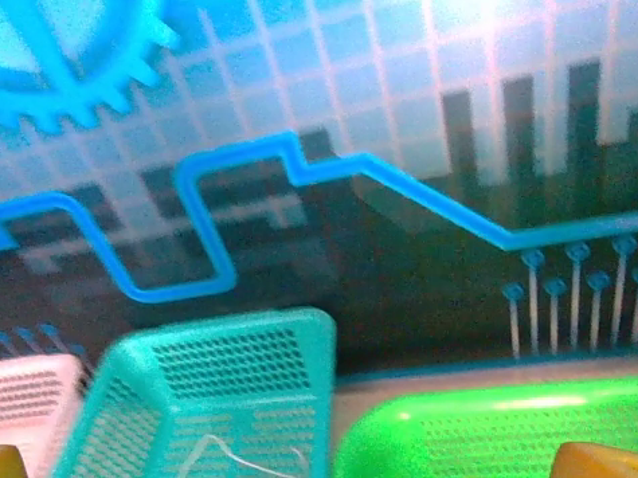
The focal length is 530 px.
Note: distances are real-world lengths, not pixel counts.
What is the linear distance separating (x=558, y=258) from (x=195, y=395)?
0.409m

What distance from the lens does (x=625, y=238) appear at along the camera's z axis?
468 mm

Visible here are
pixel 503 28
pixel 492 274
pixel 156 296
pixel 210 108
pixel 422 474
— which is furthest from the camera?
pixel 156 296

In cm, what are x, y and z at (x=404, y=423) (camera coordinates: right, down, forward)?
(7.0, 15.2, 42.7)

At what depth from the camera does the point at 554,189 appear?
1.455ft

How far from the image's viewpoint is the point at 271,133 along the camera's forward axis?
0.431m

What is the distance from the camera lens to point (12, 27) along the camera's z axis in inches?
15.40

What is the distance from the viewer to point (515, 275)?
1.644ft

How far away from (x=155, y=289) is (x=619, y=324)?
468 mm

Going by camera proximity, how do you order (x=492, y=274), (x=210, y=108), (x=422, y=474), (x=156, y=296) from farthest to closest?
(x=156, y=296) > (x=492, y=274) > (x=422, y=474) > (x=210, y=108)

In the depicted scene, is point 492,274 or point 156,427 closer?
point 492,274

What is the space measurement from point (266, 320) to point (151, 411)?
18.0cm

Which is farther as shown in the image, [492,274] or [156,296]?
[156,296]

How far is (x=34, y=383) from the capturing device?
23.45 inches

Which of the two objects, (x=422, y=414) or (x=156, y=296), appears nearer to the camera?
(x=422, y=414)

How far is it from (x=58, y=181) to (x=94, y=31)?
0.491ft

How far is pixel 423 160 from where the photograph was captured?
0.436 meters

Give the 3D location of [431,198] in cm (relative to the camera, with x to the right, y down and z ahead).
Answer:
(9.5, -3.4, 45.7)

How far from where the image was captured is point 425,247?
0.489 meters

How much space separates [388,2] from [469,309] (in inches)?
11.82

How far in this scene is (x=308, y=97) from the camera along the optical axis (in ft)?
1.346

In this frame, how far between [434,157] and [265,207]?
0.150 meters

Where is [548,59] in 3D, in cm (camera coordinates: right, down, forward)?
(15.7, -12.3, 38.2)
